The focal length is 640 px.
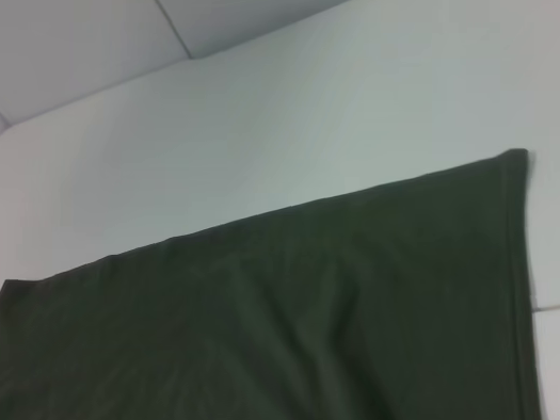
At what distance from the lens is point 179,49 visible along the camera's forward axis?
100.6 centimetres

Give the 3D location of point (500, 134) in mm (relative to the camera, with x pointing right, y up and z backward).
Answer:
(175, 60, -511)

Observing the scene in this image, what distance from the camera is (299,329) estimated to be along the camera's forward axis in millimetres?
445

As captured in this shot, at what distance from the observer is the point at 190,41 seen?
99.2cm

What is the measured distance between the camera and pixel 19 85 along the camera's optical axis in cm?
110.2

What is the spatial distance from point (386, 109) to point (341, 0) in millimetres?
346

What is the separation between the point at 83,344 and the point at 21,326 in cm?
10.2

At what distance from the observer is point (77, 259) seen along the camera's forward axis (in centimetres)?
67.5

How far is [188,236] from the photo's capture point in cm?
60.9

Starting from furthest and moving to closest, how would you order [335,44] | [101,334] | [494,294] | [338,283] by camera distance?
[335,44]
[101,334]
[338,283]
[494,294]

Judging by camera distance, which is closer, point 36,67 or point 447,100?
point 447,100

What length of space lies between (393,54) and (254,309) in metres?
0.360

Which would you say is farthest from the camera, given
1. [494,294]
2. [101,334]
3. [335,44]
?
[335,44]

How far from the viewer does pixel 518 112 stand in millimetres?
522

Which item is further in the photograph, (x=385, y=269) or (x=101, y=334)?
(x=101, y=334)

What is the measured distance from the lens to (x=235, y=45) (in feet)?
3.214

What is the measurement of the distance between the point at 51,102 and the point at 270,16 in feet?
1.389

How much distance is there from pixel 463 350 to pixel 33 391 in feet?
1.149

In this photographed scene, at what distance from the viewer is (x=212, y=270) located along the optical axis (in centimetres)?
54.7

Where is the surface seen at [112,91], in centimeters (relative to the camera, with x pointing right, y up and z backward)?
(-27.1, 19.3, -106.3)

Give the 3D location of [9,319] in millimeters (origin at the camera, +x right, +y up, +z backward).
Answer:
(-262, -106, -638)

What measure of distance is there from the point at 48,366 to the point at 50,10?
25.16 inches
